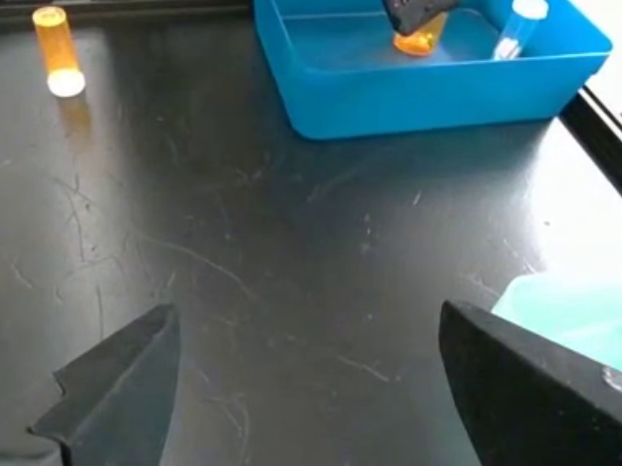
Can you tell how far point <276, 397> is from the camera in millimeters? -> 282 mm
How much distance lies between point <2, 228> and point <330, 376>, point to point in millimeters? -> 223 mm
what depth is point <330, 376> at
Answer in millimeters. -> 294 mm
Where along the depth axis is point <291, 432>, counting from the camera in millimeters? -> 272 mm
